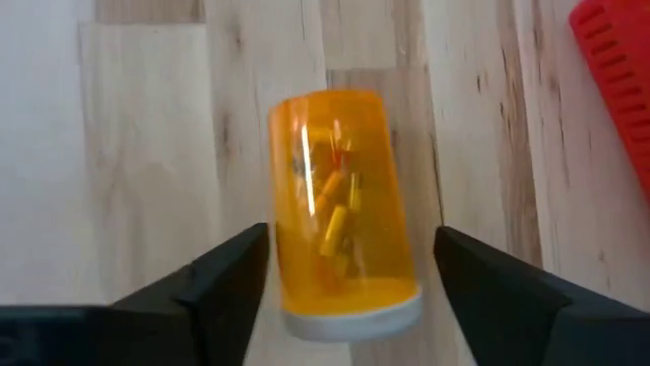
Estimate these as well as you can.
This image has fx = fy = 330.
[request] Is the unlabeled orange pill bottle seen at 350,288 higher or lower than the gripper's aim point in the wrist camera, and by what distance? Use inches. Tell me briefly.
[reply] Approximately 0.1 inches down.
